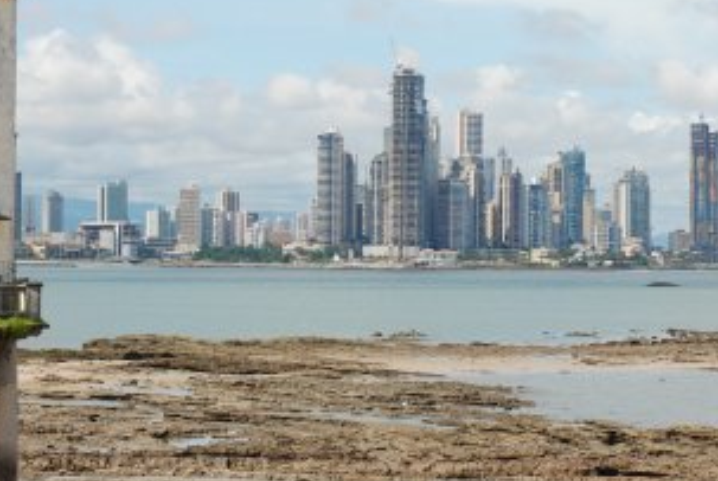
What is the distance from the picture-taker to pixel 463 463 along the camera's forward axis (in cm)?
5768

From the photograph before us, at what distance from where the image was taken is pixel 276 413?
247 ft

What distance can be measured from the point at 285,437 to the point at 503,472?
460 inches

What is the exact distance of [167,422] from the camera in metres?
69.9

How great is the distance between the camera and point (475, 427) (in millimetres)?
70425

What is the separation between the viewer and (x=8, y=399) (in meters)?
32.5

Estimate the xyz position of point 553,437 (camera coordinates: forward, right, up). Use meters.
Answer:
(66.15, 7.14, -7.22)

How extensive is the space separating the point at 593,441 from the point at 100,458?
1810 centimetres

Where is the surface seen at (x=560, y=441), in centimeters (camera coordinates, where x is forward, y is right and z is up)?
(6459, 722, -722)

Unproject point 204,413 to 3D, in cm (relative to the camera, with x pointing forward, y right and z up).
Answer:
(7401, -635, -713)

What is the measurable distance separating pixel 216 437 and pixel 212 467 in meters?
9.39

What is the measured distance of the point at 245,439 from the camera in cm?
6485

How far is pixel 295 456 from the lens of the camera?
59.2 metres

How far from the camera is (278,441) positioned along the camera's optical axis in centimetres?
6321

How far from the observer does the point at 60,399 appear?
3109 inches
